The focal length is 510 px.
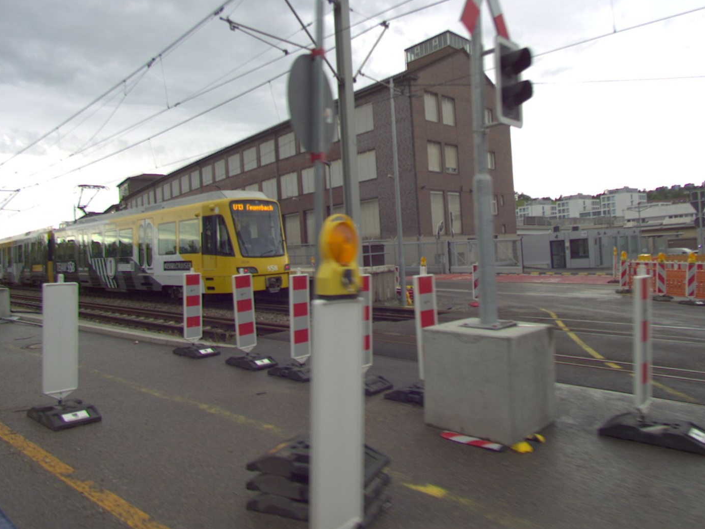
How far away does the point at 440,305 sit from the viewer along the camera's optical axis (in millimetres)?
17049

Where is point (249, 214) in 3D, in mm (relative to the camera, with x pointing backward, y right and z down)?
(-16844, -3364, -1619)

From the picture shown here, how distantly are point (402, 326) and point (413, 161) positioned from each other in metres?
34.3

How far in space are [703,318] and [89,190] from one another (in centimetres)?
2814

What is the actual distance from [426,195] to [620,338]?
119ft

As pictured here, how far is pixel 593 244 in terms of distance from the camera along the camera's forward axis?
118 ft

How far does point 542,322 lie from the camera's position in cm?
1035

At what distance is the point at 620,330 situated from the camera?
9.03 meters

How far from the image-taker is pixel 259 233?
1842 cm

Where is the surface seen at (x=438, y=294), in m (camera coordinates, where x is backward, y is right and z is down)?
(-20.80, 3.61, 1.21)

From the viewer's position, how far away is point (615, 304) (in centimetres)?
1517

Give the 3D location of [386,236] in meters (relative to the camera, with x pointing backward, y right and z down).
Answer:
(-45.72, 3.18, -2.44)

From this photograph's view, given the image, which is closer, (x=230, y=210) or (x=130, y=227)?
(x=230, y=210)

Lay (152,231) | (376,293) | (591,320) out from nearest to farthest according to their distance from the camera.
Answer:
(376,293) < (591,320) < (152,231)

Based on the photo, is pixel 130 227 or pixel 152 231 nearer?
pixel 152 231

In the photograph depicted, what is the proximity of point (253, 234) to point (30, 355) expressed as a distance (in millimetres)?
10323

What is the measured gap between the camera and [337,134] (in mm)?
2896

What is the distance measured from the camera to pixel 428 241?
3548 cm

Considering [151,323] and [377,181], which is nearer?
[151,323]

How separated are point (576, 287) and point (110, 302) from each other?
2022 centimetres

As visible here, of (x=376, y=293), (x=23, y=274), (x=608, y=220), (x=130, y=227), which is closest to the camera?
(x=376, y=293)

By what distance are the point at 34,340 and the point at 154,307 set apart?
8.34 metres

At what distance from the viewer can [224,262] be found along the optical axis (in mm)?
16258
